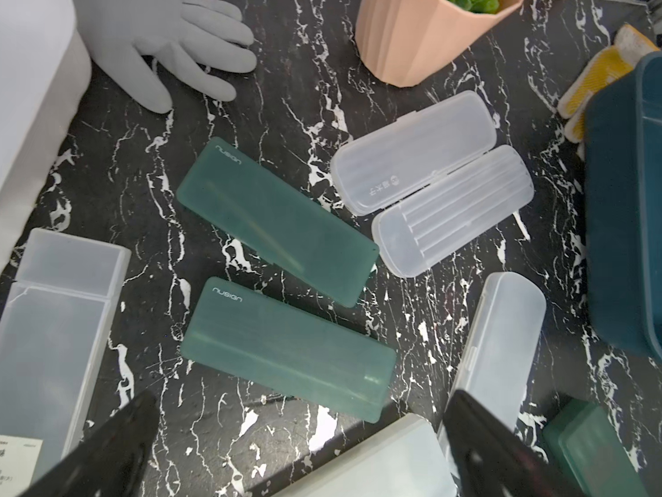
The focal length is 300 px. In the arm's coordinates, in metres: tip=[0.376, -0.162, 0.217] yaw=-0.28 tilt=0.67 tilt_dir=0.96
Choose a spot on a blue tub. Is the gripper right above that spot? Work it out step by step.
Blue tub: at (640, 284)
Where the gripper would land: (255, 332)
Gap right in the picture ≈ 0.395 m
Gap up in the picture ≈ 0.037 m
Picture right, in the arm's axes = (cos(yaw), sin(yaw)) = (cos(-0.28), sin(-0.28)) = (0.961, -0.276)
Picture up, in the arm's axes = (-sin(yaw), cos(yaw)) = (0.276, 0.961)
Move = gap right × picture right + gap up × picture up = 0.395 × (0.961, -0.276) + 0.037 × (0.276, 0.961) = (0.390, -0.073) m
New position = tip + move = (0.376, -0.162) + (0.390, -0.073) = (0.766, -0.235) m
Distance to move = √(0.390² + (-0.073)²) = 0.397 m
Lined up (within 0.02 m)? 0.397 ≥ 0.02, so no
